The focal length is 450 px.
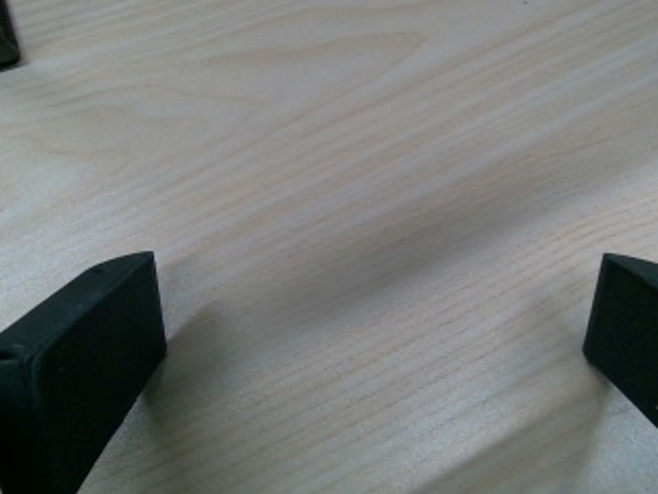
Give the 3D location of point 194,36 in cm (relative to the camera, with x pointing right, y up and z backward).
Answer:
(-5.8, 9.0, -18.9)

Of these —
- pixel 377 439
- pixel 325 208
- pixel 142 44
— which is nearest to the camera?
pixel 377 439

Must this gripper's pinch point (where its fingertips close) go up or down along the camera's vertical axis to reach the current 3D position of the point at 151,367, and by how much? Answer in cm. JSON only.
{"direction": "down", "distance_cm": 2.3}

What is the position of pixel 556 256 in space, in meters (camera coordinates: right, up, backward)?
(0.075, -0.003, -0.147)

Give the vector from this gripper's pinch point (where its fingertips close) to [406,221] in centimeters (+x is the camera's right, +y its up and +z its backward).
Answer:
(1.5, 1.5, -4.1)

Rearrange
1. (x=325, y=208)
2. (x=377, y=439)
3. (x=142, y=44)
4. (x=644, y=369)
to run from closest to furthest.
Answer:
(x=644, y=369), (x=377, y=439), (x=325, y=208), (x=142, y=44)

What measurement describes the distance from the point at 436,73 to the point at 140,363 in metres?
0.151

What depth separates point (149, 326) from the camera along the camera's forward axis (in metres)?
0.096

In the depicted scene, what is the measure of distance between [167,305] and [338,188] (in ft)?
0.229

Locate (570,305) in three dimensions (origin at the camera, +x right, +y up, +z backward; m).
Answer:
(0.076, -0.019, -0.140)

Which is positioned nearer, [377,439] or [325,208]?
[377,439]

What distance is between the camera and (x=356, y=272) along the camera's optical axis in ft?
0.478

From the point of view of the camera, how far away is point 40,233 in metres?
0.154

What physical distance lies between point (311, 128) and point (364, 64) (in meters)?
0.037

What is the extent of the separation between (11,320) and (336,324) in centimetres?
10.4

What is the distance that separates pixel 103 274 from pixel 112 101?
0.392 feet

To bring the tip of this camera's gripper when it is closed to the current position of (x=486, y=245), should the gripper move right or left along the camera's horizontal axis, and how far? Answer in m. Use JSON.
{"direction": "right", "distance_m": 0.042}

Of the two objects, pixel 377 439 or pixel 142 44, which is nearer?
pixel 377 439

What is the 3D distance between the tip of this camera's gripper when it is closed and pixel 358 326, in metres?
0.031

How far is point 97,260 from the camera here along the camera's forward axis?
15.0 centimetres

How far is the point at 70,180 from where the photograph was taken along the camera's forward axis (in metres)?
0.163

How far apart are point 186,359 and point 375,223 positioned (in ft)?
0.246

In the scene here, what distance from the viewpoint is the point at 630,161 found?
161 millimetres

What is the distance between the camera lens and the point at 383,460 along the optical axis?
0.121 meters

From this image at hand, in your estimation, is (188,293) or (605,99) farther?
(605,99)

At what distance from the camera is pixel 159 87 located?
181 mm

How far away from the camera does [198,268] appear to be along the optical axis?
0.483 feet
